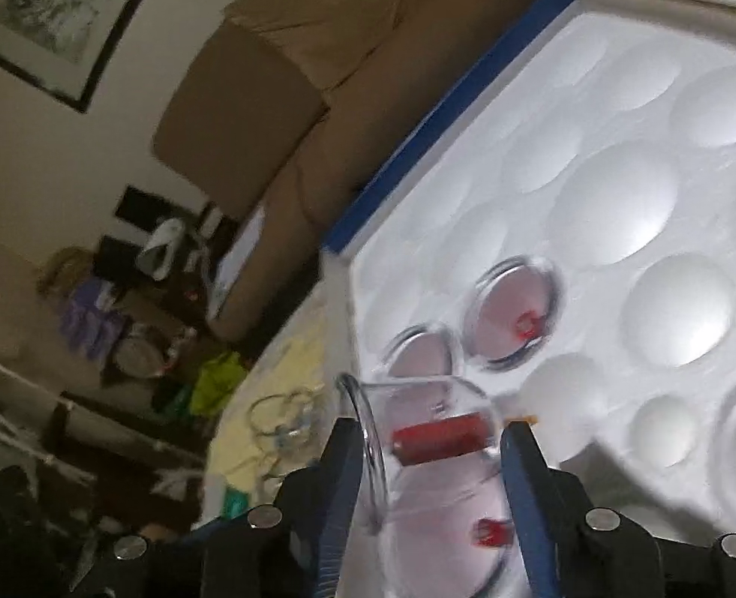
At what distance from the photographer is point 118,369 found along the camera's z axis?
6.177 feet

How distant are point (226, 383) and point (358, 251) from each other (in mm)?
1305

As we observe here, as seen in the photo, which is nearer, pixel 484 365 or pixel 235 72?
pixel 484 365

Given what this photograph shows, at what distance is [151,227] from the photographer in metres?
1.82

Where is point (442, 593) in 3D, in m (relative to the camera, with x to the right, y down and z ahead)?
(0.024, 0.108, 0.144)

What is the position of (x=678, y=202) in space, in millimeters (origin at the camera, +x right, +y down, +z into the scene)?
(110, -36, 135)

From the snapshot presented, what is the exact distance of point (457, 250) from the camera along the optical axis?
0.800 feet

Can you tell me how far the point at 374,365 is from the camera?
0.26 m

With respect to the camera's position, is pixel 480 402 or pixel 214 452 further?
pixel 214 452

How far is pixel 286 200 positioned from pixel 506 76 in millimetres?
926

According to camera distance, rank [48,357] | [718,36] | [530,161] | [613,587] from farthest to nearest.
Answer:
[48,357], [530,161], [718,36], [613,587]

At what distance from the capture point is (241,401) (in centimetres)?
72.7

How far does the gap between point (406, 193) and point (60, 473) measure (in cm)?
138.6

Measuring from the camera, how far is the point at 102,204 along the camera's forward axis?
1.82 m

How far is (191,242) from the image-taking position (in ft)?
4.88

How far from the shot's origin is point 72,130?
1618 millimetres

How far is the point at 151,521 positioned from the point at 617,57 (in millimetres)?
1284

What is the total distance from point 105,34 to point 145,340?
4.185 feet

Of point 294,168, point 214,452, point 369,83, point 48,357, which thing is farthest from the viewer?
point 48,357

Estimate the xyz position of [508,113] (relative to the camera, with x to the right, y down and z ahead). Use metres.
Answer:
(0.085, -0.118, 0.265)

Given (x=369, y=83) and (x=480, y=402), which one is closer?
(x=480, y=402)

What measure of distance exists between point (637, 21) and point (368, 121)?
830mm

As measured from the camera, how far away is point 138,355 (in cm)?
180.6
